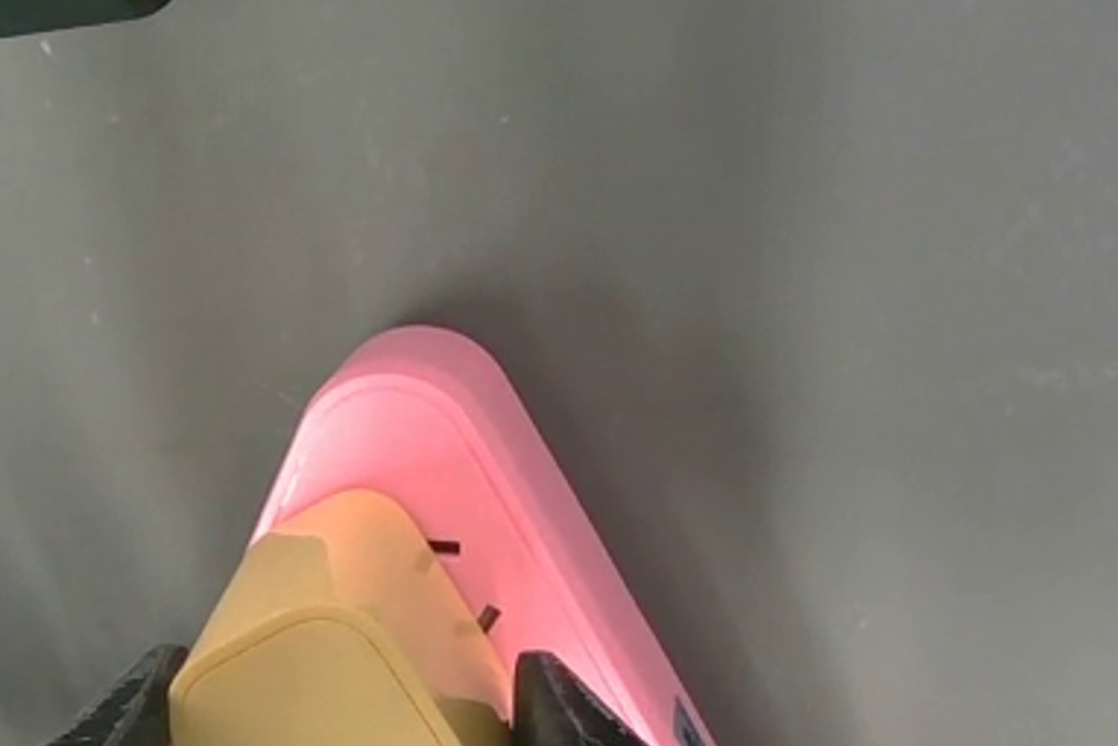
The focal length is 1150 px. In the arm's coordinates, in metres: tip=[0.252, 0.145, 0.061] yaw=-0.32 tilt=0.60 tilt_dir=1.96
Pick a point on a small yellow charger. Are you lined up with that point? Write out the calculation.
Small yellow charger: at (335, 703)
Going straight down, the gripper lands at: (360, 671)
Error right in the image ≈ 0.008 m (measured in the arm's xy plane; from this camera angle, the point appears left of the landing spot)
Error up in the image ≈ 0.011 m (measured in the arm's xy plane; from this camera angle, the point appears below the landing spot)
Image right, in the arm's axes = (cos(yaw), sin(yaw)) = (cos(-0.32), sin(-0.32)) = (0.949, -0.315)
Image up, in the arm's axes = (-sin(yaw), cos(yaw)) = (0.315, 0.949)
Move = error right * image right + error up * image up = 0.008 * (0.949, -0.315) + 0.011 * (0.315, 0.949) = (0.011, 0.008) m
Goal = tip + move = (0.252, 0.145) + (0.011, 0.008) = (0.263, 0.153) m
Length of the move = sqrt(0.011^2 + 0.008^2) = 0.014 m
Lined up (within 0.02 m)? 0.014 < 0.02, so yes
